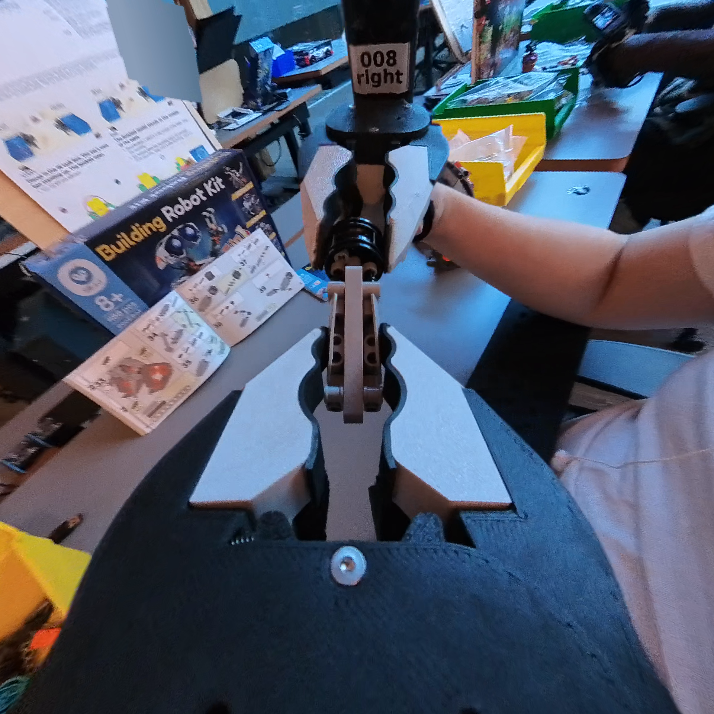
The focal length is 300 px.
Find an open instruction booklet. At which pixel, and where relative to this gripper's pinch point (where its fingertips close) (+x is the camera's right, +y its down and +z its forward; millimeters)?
[185, 340], offset (-260, -11, 304)

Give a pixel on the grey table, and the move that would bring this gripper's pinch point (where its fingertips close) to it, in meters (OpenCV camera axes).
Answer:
(425,305), offset (0.110, -0.068, 0.327)

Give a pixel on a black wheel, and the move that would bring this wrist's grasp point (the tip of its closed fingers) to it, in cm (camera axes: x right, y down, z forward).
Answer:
[355,239], offset (0.0, -4.2, -1.0)

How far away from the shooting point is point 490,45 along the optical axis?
0.925 meters

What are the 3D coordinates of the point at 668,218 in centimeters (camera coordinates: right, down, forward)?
(91.8, -40.7, 88.2)

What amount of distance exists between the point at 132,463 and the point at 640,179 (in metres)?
1.410

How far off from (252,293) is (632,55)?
3.509 feet

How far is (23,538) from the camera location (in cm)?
29.0

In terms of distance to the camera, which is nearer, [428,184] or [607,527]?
[428,184]

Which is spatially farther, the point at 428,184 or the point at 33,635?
the point at 33,635

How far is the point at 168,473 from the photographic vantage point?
0.070 m

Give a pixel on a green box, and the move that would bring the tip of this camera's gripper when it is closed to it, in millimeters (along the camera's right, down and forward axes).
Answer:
[560, 96], offset (474, -591, 544)

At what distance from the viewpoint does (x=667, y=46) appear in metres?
0.686

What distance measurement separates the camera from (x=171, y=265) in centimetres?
44.6

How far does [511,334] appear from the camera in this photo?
38.4 centimetres

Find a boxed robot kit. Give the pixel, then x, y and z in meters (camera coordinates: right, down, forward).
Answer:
(162, 239), at (-0.276, -0.166, 0.424)

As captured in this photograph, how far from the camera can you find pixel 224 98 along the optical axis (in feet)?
6.013

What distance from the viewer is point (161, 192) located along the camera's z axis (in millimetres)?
412

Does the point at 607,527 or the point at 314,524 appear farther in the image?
the point at 314,524

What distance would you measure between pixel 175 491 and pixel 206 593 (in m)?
0.026

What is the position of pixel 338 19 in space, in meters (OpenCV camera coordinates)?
(-0.301, -5.403, 4.801)

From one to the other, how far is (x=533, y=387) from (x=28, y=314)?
205.0 centimetres
